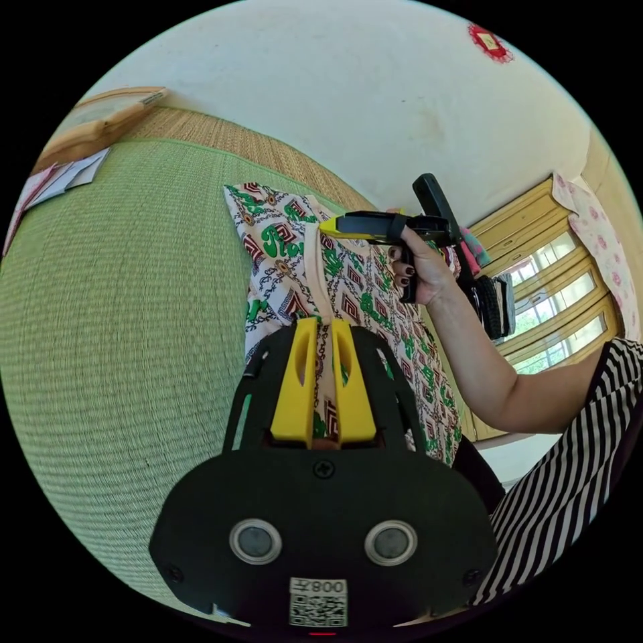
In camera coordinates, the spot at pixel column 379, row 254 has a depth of 670 mm.
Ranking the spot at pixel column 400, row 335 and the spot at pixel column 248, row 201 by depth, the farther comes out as the spot at pixel column 400, row 335.
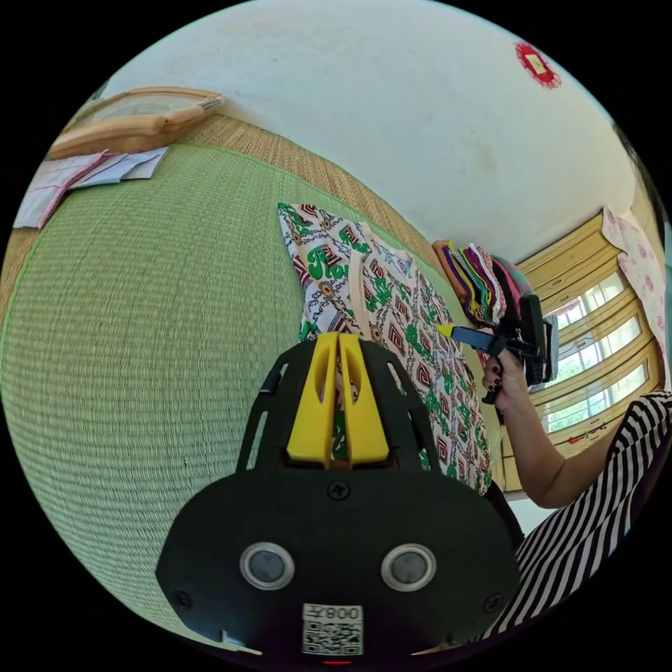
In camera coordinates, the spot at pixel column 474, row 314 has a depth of 1081 mm.
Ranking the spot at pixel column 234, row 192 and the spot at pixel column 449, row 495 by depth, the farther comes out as the spot at pixel column 234, row 192.
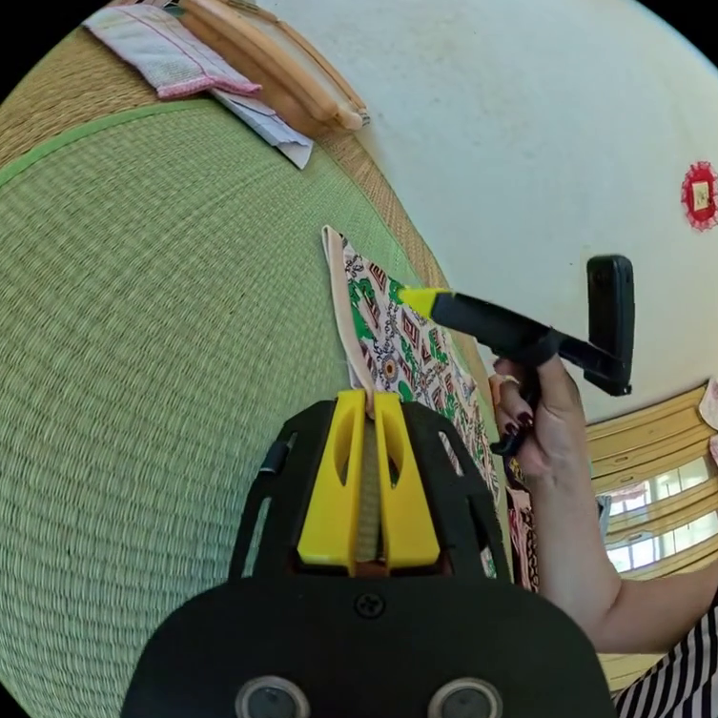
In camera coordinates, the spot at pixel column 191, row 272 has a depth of 160 mm.
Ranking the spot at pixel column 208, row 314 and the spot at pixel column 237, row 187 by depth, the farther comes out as the spot at pixel column 237, row 187.
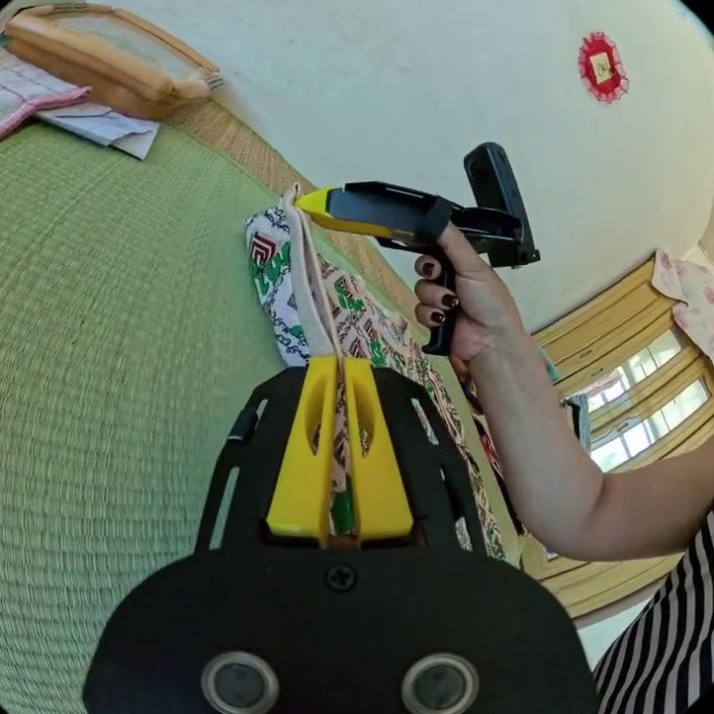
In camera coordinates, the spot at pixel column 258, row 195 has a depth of 470 mm.
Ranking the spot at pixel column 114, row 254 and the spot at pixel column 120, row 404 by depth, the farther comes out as the spot at pixel column 114, row 254.
